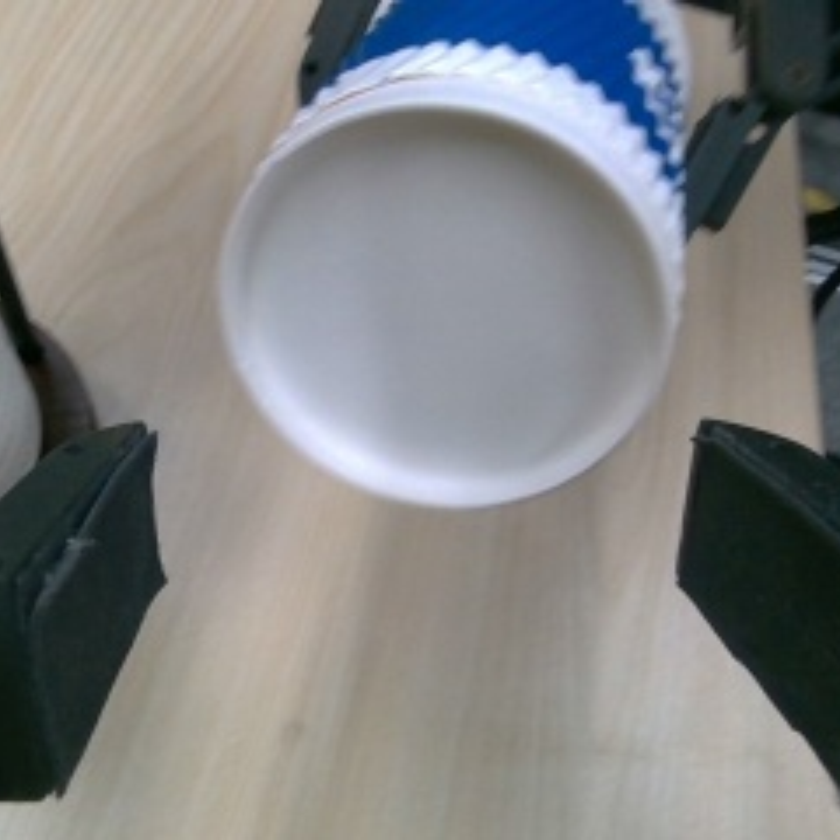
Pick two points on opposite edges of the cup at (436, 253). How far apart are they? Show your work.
Real size: about 5.4 cm
Endpoints: (225, 253), (680, 253)
Size in the image = 680 - 225 = 455 px
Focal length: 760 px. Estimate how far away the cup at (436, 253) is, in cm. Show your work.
Distance from the camera = focal length * real size / size in the image = 760 * 5.4 / 455 = 9.0 cm
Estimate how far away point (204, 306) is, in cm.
25.9
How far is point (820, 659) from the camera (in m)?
0.071
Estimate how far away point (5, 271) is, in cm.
19.2
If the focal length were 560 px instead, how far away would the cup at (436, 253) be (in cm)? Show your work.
Distance from the camera = focal length * real size / size in the image = 560 * 5.4 / 455 = 6.6 cm
